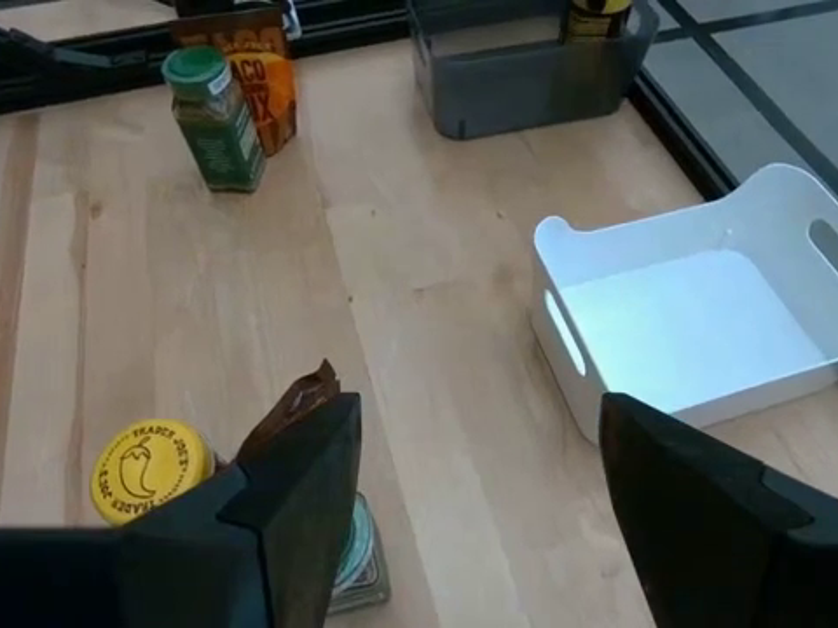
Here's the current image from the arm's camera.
How far must I translate sideways so my jaws align with the white tray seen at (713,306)?

192 mm to the right

Relative to my gripper, is the yellow-lidded jar seen at (154,463) on the left or the right?

Left

Work out how the tool tip must move in its own frame to touch the brown packet seen at (243,32).

145 mm to the left, then 105 mm up, then 360 mm forward

how much sideways and how much vertical for the gripper to target the green-lidded jar seen at (208,103)

166 mm to the left, then 56 mm up

